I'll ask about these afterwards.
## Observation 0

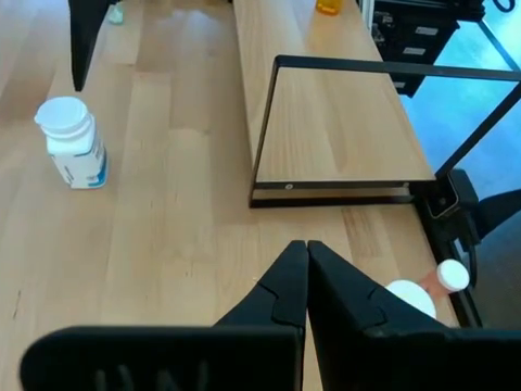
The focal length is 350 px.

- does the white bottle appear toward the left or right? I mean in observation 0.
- left
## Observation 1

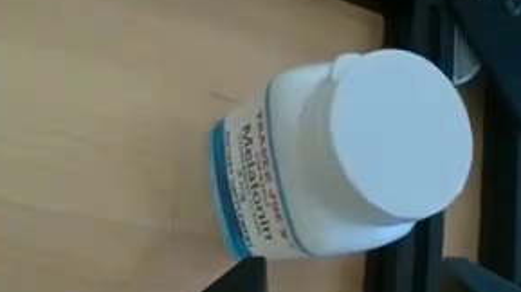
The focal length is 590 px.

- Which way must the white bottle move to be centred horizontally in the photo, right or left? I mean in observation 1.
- left
